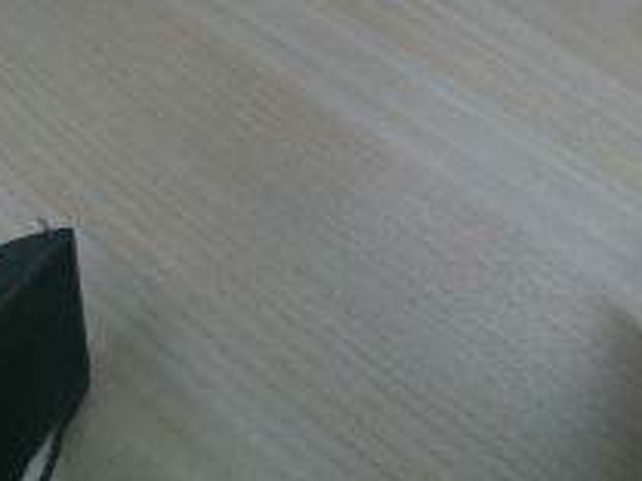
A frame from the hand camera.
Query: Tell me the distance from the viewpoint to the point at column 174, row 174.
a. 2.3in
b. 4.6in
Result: b. 4.6in
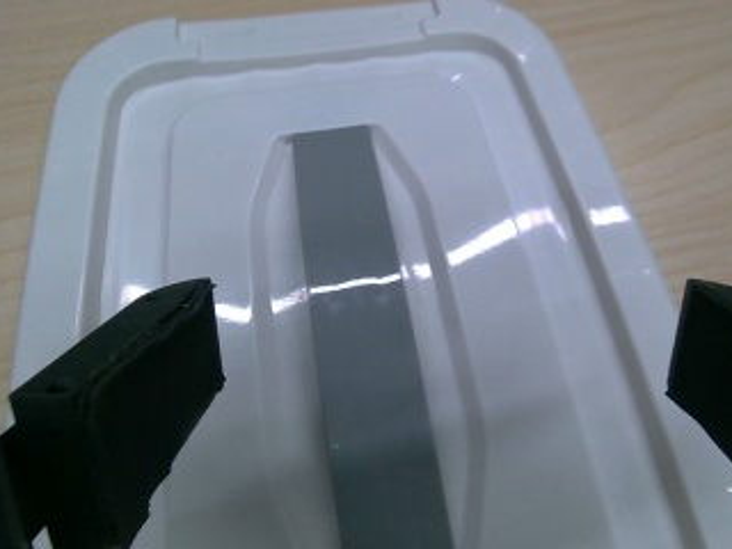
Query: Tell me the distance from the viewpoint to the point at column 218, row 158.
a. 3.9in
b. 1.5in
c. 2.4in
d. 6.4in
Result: d. 6.4in
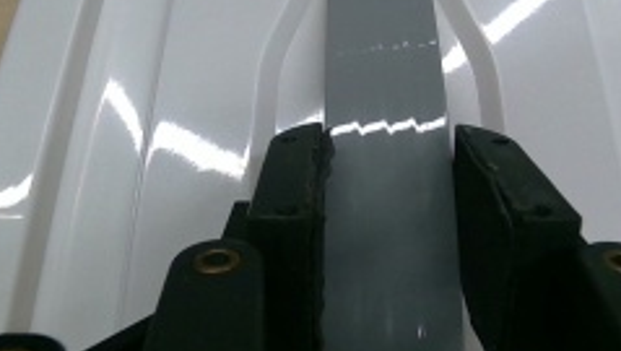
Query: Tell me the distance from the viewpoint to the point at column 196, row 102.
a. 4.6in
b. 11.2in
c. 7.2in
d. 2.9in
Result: a. 4.6in
